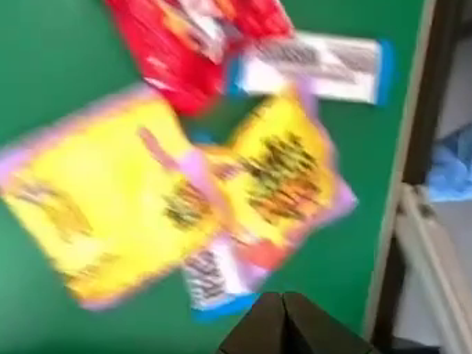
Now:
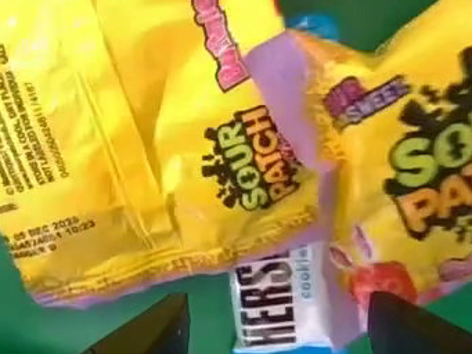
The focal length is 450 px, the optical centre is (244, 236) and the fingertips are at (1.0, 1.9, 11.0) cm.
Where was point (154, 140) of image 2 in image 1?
[138, 206]
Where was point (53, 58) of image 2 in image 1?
[78, 178]
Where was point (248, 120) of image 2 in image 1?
[181, 187]
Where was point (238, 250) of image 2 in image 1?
[186, 249]
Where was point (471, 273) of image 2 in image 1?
[303, 236]
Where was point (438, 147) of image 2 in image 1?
[267, 182]
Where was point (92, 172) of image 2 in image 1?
[108, 228]
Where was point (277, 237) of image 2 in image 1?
[206, 240]
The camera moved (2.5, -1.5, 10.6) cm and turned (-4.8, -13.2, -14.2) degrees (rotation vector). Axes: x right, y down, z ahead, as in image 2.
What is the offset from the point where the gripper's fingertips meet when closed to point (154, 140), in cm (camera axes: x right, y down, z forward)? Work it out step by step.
In image 1: (138, 206)
Lens distortion: small
With the camera's turn undone = (138, 206) rotated by (4.8, 13.2, 14.2) degrees = (257, 157)
Shift in x = 257 − 154 = 103 px
Pixels from centre = 257 − 244 = 13 px
Depth = (focal length × move right − pixels from centre × move ahead) / shift = (450 × 2.5 − 13 × 10.6) / 103 = (1125 − 137.8) / 103 = 987.2 / 103 = 9.6 cm
Right of the camera = (x − centre x) × depth / focal length = (154 − 244) × 9.6 / 450 = -1.9 cm
Down from the camera = (y − centre y) × depth / focal length = (140 − 236) × 9.6 / 450 = -2.0 cm
Offset = (right, down, depth) − fingertips = (-1.9, -2.0, 9.6) − (1.0, 1.9, 11.0) = (-2.9, -3.9, -1.4) cm
Between the fingers? no
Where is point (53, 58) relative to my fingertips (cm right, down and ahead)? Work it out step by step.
In image 1: (78, 178)
Lens distortion: small
With the camera's turn undone = (78, 178) rotated by (4.8, 13.2, 14.2) degrees = (208, 118)
Shift in x = 208 − 53 = 155 px
Pixels from centre = 208 − 244 = -36 px
Depth = (focal length × move right − pixels from centre × move ahead) / shift = (450 × 2.5 − (-36) × 10.6) / 155 = (1125 − (-381.6)) / 155 = 1506.6 / 155 = 9.7 cm
Right of the camera = (x − centre x) × depth / focal length = (53 − 244) × 9.7 / 450 = -4.1 cm
Down from the camera = (y − centre y) × depth / focal length = (58 − 236) × 9.7 / 450 = -3.8 cm
Offset = (right, down, depth) − fingertips = (-4.1, -3.8, 9.7) − (1.0, 1.9, 11.0) = (-5.1, -5.7, -1.3) cm
Between the fingers? no
